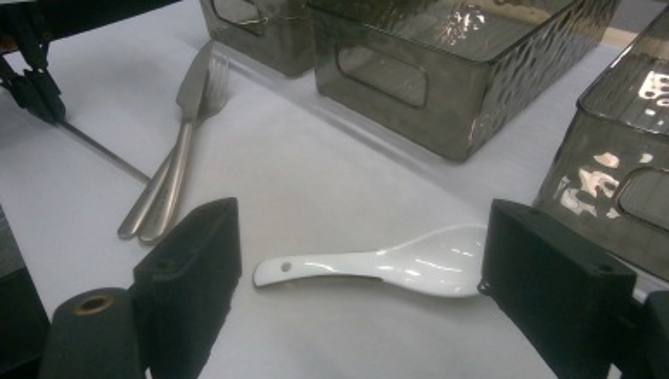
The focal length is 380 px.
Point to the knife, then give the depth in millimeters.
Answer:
(194, 90), 318 millimeters

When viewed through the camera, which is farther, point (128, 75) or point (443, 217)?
point (128, 75)

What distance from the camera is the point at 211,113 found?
321 mm

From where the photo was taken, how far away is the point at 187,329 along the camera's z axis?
6.6 centimetres

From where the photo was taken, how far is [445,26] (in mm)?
418

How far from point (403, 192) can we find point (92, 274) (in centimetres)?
19.7

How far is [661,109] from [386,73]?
0.739 feet

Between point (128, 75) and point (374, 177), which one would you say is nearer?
point (374, 177)

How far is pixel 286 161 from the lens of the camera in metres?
0.28

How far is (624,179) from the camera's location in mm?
180

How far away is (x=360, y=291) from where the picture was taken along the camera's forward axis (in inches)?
7.94

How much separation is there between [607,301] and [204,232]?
7.7cm

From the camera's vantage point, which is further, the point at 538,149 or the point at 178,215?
the point at 538,149

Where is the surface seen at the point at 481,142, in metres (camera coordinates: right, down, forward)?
(0.104, -0.033, 0.269)

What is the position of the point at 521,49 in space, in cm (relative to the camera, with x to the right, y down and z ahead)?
(11.4, -8.5, 23.2)

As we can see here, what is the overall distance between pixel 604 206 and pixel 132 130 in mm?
336

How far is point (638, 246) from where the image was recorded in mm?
194

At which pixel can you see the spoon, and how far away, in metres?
(386,263), 0.209 metres

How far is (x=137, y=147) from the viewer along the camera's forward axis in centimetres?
29.6
